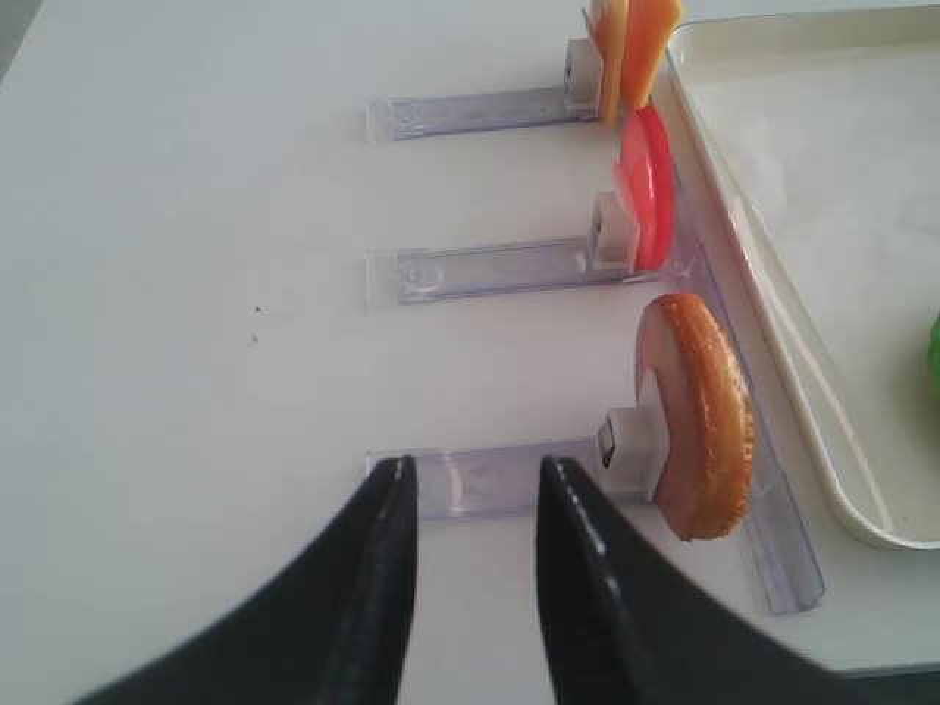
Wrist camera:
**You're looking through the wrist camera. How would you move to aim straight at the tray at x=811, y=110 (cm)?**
Right 22 centimetres, up 2 centimetres.

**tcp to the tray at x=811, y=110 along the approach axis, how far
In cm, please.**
~38 centimetres.

